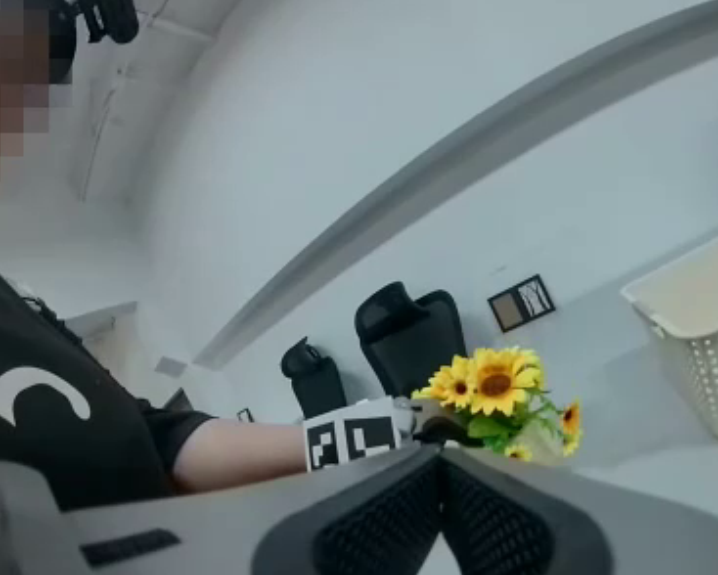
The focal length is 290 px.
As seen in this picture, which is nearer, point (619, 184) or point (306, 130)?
point (619, 184)

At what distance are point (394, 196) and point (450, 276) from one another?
0.41 m

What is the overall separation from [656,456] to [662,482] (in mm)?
39

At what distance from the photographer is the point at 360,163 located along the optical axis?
1.13 m

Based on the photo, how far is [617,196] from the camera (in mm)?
747

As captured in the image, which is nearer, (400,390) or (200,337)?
(400,390)

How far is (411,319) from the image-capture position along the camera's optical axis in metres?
1.10

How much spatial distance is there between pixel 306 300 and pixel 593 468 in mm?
1470

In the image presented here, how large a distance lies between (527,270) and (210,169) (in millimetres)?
1758

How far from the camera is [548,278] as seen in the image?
935mm

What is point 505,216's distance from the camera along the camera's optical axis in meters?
0.98

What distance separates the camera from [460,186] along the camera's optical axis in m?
1.06

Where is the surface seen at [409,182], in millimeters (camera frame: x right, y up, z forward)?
(189, 422, 1155)

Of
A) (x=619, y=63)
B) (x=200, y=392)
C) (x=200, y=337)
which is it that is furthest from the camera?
(x=200, y=392)

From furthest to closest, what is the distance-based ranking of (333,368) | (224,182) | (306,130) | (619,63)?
(224,182) > (333,368) > (306,130) > (619,63)

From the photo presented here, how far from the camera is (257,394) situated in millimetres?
2067

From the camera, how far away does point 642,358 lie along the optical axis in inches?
13.57

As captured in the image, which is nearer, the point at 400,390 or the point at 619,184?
the point at 619,184

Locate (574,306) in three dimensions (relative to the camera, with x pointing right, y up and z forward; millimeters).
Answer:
(724, -59, 831)

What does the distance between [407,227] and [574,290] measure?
708 millimetres

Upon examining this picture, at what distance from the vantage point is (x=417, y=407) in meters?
0.31

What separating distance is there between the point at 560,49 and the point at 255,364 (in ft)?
7.37

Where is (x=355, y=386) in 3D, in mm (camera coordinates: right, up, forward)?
(-34, -517, 1548)
